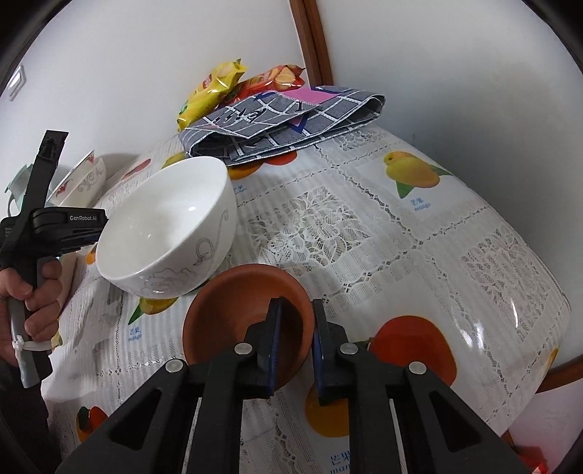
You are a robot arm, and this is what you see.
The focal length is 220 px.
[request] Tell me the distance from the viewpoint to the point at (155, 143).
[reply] Approximately 46 cm.
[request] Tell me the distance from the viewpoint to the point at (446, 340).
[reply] Approximately 10 cm.
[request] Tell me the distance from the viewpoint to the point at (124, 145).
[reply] Approximately 42 cm.
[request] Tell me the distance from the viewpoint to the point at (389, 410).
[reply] Approximately 5 cm.
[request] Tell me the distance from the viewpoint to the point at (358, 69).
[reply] Approximately 37 cm.
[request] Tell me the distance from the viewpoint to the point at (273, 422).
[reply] Approximately 9 cm.
